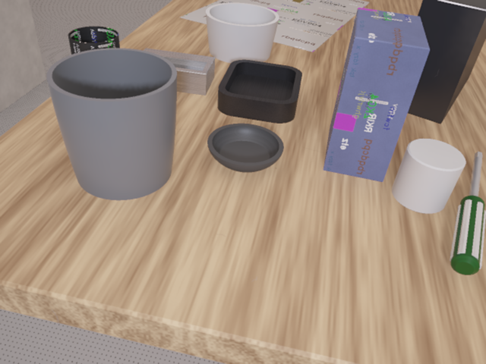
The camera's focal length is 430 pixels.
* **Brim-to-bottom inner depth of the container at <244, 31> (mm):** 44 millimeters
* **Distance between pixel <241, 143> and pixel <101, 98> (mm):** 144 millimeters
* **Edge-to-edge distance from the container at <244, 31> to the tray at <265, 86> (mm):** 33 millimeters
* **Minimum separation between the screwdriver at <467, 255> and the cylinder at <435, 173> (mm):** 8 millimeters
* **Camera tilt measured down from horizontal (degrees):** 38 degrees
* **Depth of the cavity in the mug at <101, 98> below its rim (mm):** 80 millimeters
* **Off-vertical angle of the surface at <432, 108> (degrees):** 0 degrees
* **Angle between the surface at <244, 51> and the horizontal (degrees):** 83 degrees
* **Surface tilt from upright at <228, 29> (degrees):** 6 degrees
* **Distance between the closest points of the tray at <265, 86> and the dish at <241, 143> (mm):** 34 millimeters
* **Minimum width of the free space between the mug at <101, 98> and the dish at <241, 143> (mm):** 28 millimeters
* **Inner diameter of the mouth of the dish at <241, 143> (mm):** 55 millimeters
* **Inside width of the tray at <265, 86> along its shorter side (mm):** 65 millimeters
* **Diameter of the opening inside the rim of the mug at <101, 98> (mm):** 77 millimeters
